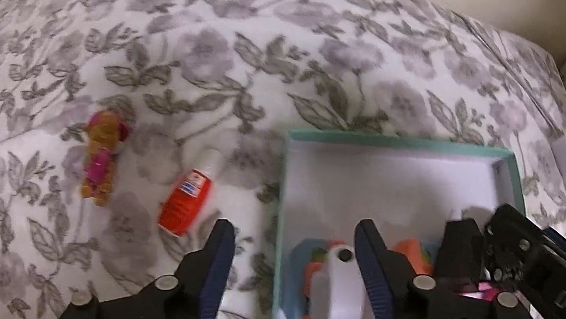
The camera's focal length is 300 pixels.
Q1. How far away from the viewer does the white roll at pixel (342, 295) sit (millimetres)?
A1. 145

Q2. Quick check: the glue bottle at pixel (188, 196) wider than 12mm?
A2. Yes

Q3. The glue bottle at pixel (188, 196) — depth (millimetres)?
A3. 211

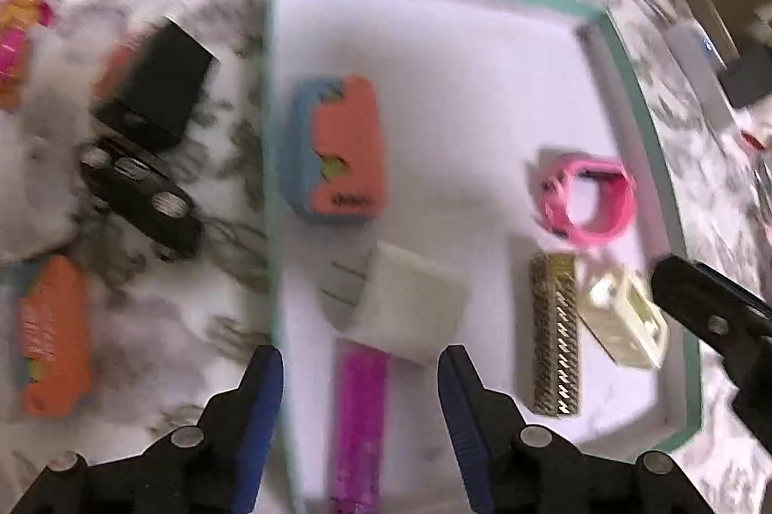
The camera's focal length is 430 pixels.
Q4. How far away from the viewer does the white charger at pixel (403, 308) sit (millimetres)?
A4. 164

Q5. The orange pack at pixel (53, 337) — depth (millimetres)?
A5. 143

